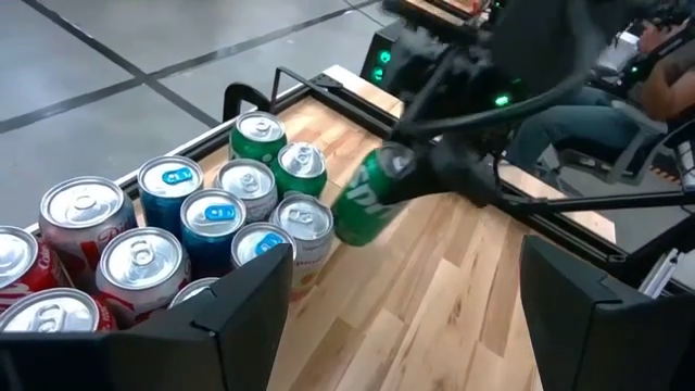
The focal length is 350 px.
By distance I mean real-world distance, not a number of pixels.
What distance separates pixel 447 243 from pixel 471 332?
0.512 ft

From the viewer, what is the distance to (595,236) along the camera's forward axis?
2.327 feet

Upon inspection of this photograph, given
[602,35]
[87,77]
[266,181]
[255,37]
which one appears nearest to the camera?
[602,35]

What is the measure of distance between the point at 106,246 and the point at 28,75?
2.178 meters

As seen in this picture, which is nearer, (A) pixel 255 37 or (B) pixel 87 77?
(B) pixel 87 77

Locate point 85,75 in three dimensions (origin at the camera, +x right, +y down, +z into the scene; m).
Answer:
(-1.426, -0.663, 1.876)

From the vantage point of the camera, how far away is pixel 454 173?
0.248 metres

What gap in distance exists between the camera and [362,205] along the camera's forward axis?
35.5 cm

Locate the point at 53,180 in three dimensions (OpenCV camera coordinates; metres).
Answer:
(-1.197, -0.071, 1.407)

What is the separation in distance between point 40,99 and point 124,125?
15.73 inches

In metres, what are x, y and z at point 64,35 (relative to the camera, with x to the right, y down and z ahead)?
(-1.677, -0.960, 2.048)

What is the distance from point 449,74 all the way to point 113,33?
2675 mm

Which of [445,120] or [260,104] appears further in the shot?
[260,104]

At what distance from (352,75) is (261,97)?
12.14 inches

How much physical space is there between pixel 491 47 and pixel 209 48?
2612 millimetres

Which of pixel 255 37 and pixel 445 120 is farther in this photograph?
pixel 255 37

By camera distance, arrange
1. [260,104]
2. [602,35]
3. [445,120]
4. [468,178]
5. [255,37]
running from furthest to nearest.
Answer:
[255,37], [260,104], [445,120], [468,178], [602,35]

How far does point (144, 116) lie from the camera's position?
1.795 metres

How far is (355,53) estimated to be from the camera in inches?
117.36

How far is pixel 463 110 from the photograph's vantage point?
0.929ft

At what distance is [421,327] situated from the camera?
48.0 centimetres

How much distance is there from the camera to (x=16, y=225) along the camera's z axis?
4.097ft

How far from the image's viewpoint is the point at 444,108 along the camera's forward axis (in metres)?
0.285
